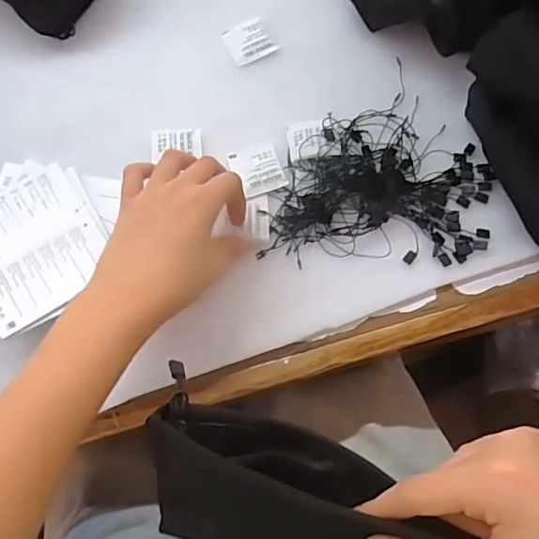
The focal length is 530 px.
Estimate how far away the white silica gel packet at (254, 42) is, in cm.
46.0
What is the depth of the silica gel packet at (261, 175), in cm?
42.6
